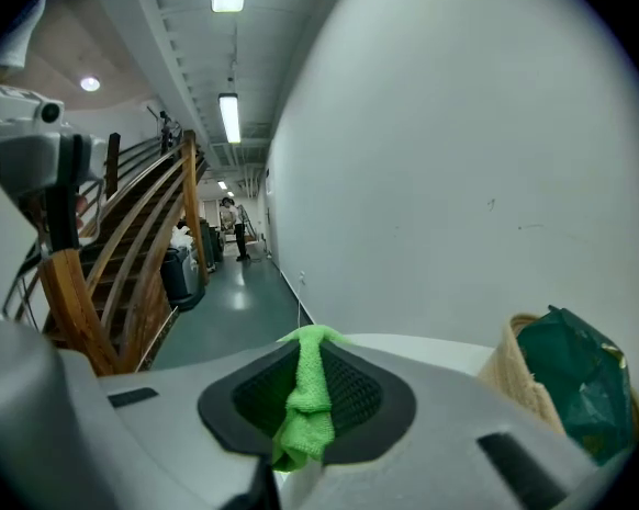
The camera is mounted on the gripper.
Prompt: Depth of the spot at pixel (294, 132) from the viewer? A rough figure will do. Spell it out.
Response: one hundred twenty-four centimetres

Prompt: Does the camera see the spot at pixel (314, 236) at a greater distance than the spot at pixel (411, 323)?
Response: yes

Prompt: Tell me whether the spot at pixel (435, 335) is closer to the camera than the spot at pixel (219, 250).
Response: yes

